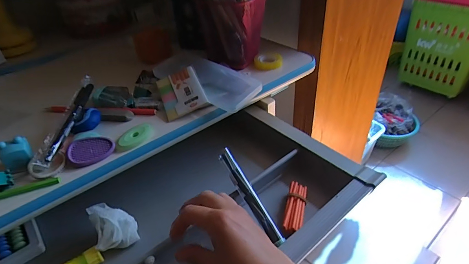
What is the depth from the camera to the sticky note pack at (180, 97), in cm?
41.6
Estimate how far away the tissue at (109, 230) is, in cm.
37.8
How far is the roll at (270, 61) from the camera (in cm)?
50.9
